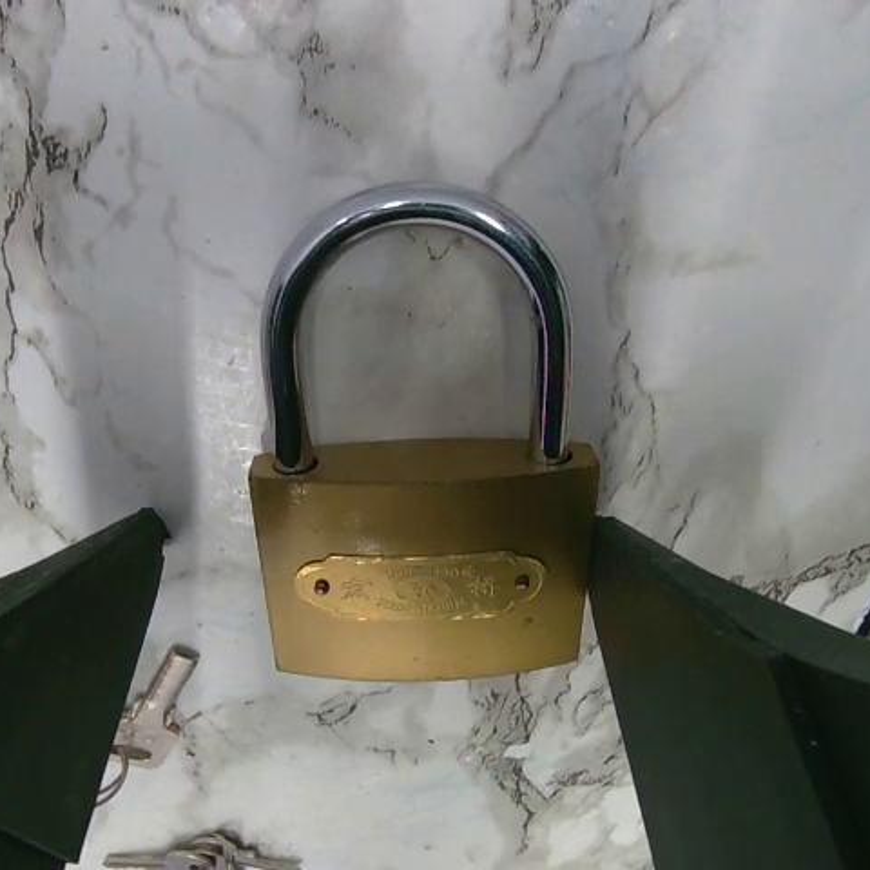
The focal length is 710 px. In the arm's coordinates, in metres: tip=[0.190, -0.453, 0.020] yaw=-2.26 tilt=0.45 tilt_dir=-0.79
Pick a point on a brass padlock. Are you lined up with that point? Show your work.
Brass padlock: at (425, 560)
Where the gripper would land: (373, 533)
Gap right in the picture ~ 0.010 m
Gap up in the picture ~ 0.002 m
Picture right, in the arm's axes = (cos(yaw), sin(yaw)) = (cos(-2.26), sin(-2.26)) = (-0.636, -0.772)
Picture up, in the arm's axes = (-sin(yaw), cos(yaw)) = (0.772, -0.636)
Move = gap right * picture right + gap up * picture up = 0.010 * (-0.636, -0.772) + 0.002 * (0.772, -0.636) = (-0.005, -0.009) m
New position = tip + move = (0.190, -0.453) + (-0.005, -0.009) = (0.185, -0.462) m
Distance to move = sqrt((-0.005)**2 + (-0.009)**2) = 0.010 m
Lined up (within 0.02 m)? 0.010 < 0.02, so yes
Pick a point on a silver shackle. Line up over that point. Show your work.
Silver shackle: at (448, 207)
Where the gripper would land: (373, 533)
Gap right in the picture ~ 0.014 m
Gap up in the picture ~ 0.066 m
Picture right, in the arm's axes = (cos(yaw), sin(yaw)) = (cos(-2.26), sin(-2.26)) = (-0.636, -0.772)
Picture up, in the arm's axes = (-sin(yaw), cos(yaw)) = (0.772, -0.636)
Move = gap right * picture right + gap up * picture up = 0.014 * (-0.636, -0.772) + 0.066 * (0.772, -0.636) = (0.042, -0.053) m
New position = tip + move = (0.190, -0.453) + (0.042, -0.053) = (0.232, -0.506) m
Distance to move = sqrt(0.042**2 + (-0.053)**2) = 0.068 m
Lined up to begin with (within 0.02 m)? 0.068 >= 0.02, so no
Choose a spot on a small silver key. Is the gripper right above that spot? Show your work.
Small silver key: at (147, 733)
Where the gripper would land: (373, 533)
Gap right in the picture ~ -0.059 m
Gap up in the picture ~ -0.063 m
Picture right, in the arm's axes = (cos(yaw), sin(yaw)) = (cos(-2.26), sin(-2.26)) = (-0.636, -0.772)
Picture up, in the arm's axes = (-sin(yaw), cos(yaw)) = (0.772, -0.636)
Move = gap right * picture right + gap up * picture up = -0.059 * (-0.636, -0.772) + (-0.063) * (0.772, -0.636) = (-0.011, 0.086) m
New position = tip + move = (0.190, -0.453) + (-0.011, 0.086) = (0.179, -0.367) m
Distance to move = sqrt((-0.011)**2 + 0.086**2) = 0.087 m
Lined up (within 0.02 m)? 0.087 >= 0.02, so no
